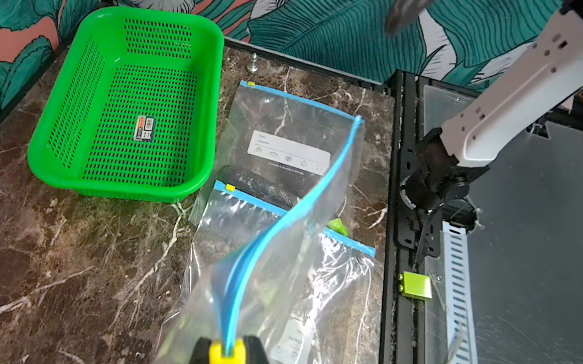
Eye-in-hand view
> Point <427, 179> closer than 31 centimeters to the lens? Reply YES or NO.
NO
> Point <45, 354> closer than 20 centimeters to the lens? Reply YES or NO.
NO
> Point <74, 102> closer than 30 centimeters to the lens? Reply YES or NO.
NO
